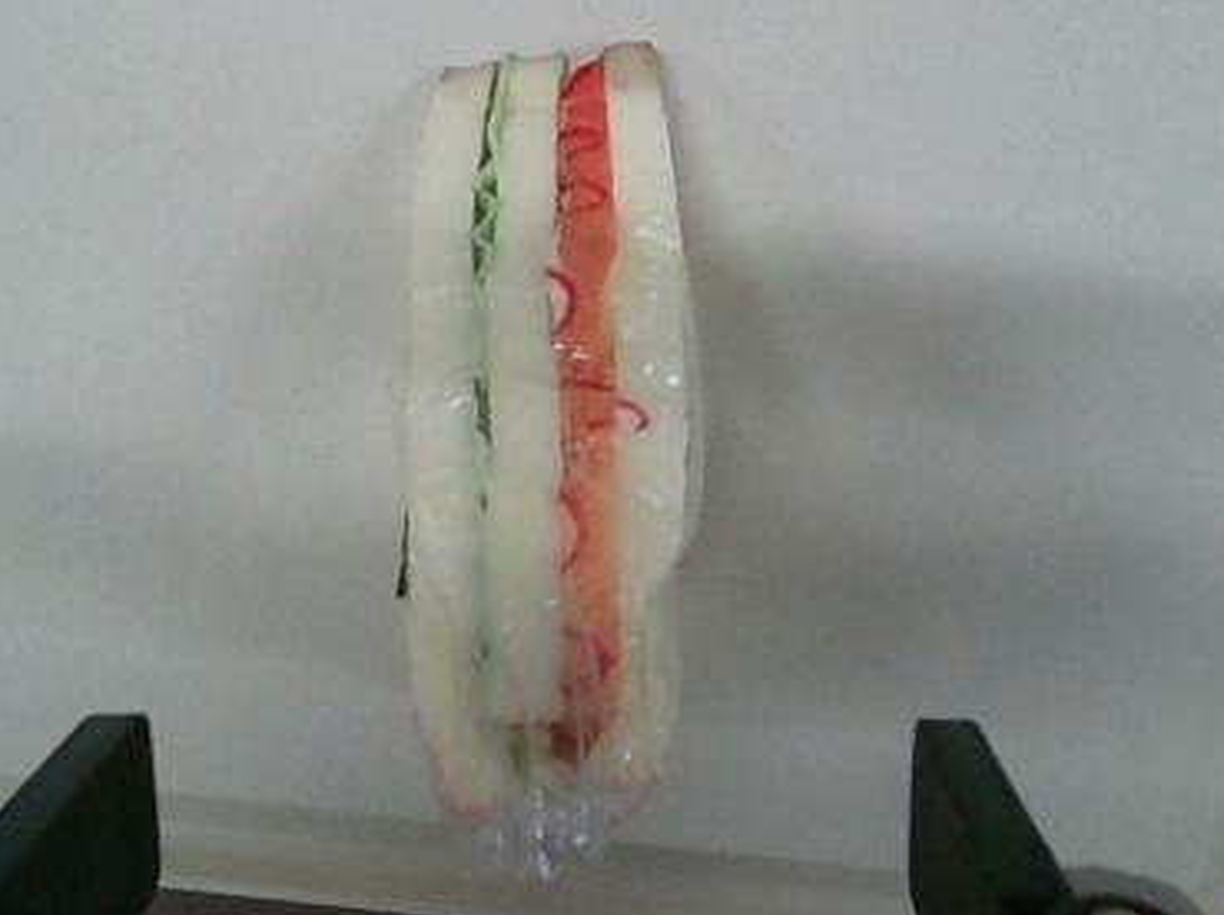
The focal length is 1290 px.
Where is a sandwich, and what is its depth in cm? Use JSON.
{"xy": [539, 445], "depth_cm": 21.4}
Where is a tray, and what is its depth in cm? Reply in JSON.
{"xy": [4, 177], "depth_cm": 27.8}
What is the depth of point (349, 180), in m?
0.278
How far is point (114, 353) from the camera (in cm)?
28.7
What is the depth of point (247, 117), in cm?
27.4
